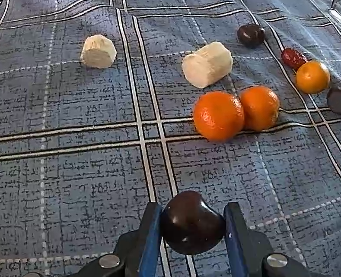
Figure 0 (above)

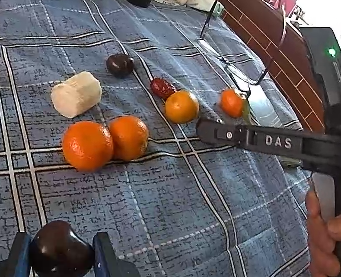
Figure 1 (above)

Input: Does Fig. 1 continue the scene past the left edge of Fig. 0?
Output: No
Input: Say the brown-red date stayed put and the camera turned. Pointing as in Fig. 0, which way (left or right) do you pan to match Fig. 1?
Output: Right
